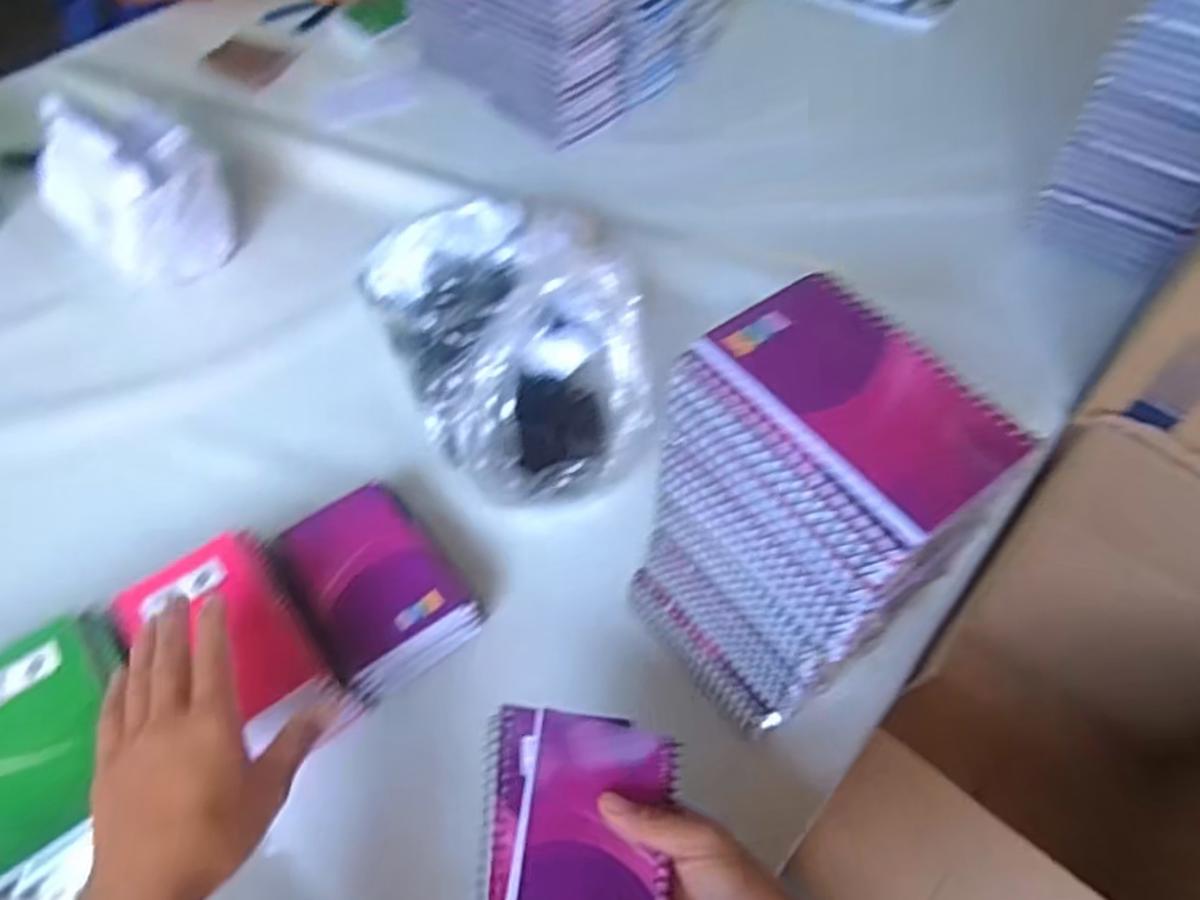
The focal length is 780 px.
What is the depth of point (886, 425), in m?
0.338
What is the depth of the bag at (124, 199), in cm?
75.7
